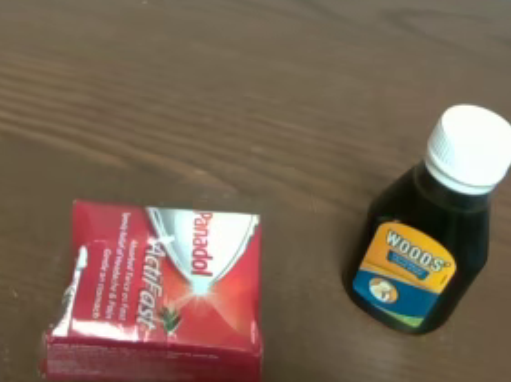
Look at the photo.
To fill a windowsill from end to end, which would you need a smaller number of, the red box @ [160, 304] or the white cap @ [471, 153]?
the red box
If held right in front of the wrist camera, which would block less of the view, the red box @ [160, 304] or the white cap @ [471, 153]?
the white cap
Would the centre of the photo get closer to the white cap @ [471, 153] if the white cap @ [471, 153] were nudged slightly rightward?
no
